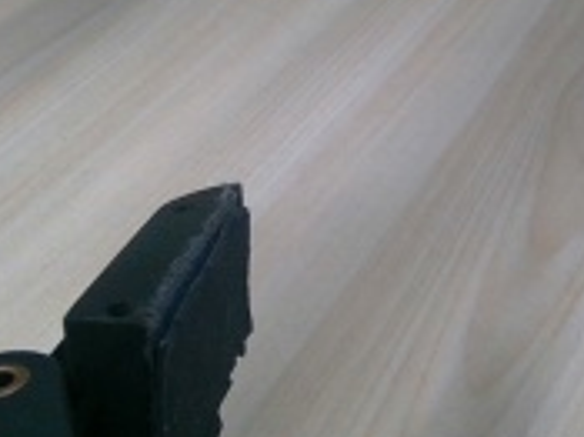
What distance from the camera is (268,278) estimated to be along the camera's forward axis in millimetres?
182

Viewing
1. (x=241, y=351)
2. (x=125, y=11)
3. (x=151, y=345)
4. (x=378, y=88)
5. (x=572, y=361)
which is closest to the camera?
(x=151, y=345)

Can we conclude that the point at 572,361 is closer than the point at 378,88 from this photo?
Yes

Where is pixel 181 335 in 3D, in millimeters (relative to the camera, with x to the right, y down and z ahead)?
(-11, 12, 78)

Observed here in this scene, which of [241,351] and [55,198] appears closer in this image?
[241,351]

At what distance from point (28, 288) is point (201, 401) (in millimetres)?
111

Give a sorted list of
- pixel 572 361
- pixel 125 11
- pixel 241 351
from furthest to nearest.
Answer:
pixel 125 11 → pixel 572 361 → pixel 241 351

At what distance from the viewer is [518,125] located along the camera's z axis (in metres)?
0.209

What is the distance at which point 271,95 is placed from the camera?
0.721 feet

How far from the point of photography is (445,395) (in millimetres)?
161

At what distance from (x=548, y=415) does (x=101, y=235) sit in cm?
11.7

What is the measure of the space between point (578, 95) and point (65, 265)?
15.5 cm

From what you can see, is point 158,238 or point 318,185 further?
point 318,185

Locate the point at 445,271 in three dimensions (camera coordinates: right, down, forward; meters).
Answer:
(0.039, 0.014, 0.181)

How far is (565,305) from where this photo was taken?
0.173m

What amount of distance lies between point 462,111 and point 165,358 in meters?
0.161

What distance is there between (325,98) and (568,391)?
0.110 meters

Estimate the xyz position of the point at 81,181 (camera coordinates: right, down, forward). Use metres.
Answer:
(-0.055, -0.010, 0.202)

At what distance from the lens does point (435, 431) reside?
0.514ft

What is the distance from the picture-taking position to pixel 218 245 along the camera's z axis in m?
0.091

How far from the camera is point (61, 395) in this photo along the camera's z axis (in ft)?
0.227

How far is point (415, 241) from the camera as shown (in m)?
0.186

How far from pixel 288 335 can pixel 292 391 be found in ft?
0.046
